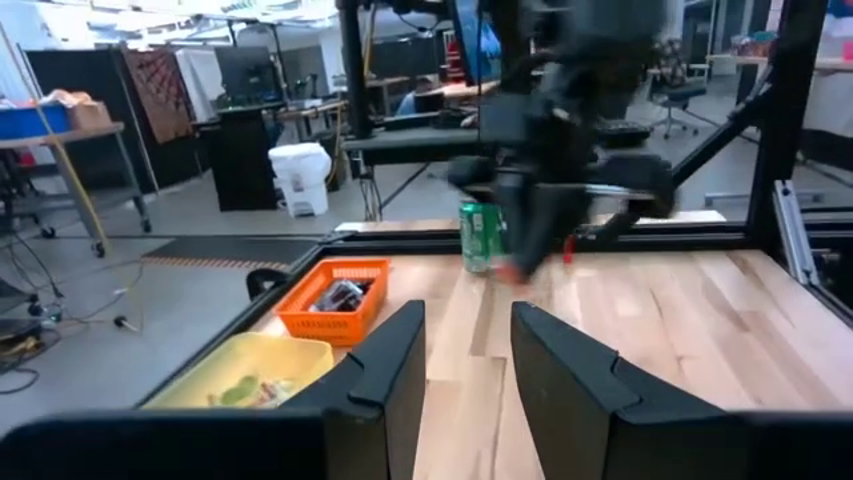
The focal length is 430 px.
In the robot's wrist image, does the tool tip move up or down to aim at the yellow tub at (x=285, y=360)?
Answer: down
How far must I translate sideways so my jaws align with the yellow tub?
Answer: left: 164 millimeters
How far must the jaws travel forward to reach the level of the yellow tub?
Answer: roughly 289 millimeters
